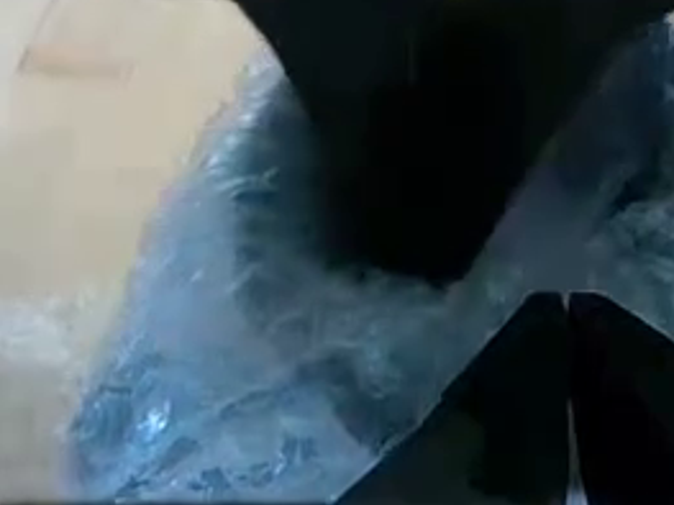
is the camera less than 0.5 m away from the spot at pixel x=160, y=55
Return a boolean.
true
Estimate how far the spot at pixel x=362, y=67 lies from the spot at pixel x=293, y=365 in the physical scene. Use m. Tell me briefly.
Estimated: 0.057 m.
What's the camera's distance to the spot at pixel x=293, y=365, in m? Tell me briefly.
The depth is 0.142 m.
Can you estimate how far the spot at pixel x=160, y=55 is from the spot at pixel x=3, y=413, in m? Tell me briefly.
Straight line: 0.113 m.
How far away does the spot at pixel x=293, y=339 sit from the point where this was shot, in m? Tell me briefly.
About 0.142 m from the camera.
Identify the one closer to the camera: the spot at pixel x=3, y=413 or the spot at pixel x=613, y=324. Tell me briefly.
The spot at pixel x=613, y=324, by the look of it.
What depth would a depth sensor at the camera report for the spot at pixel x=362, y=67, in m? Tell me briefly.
0.104 m or so.
